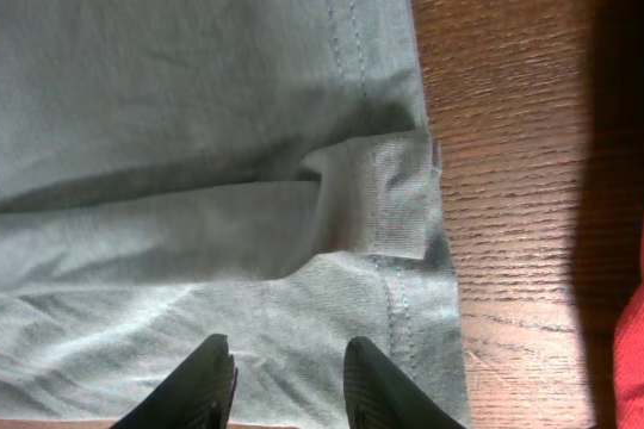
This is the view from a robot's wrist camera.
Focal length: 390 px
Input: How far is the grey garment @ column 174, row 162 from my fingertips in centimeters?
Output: I estimate 7.1 centimetres.
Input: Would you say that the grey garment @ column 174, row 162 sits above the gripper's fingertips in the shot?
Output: Yes.
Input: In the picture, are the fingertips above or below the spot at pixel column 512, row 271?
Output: In the picture, the fingertips are below the spot at pixel column 512, row 271.
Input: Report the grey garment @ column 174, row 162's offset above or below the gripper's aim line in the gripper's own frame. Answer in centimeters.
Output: In the gripper's own frame, the vertical correction needed to align with the grey garment @ column 174, row 162 is 3.4 centimetres up.
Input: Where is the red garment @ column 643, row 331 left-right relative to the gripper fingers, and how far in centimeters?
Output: Roughly 9.3 centimetres right for the red garment @ column 643, row 331.
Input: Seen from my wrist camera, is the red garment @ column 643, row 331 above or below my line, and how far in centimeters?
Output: Moving 0.2 centimetres up aligns it.
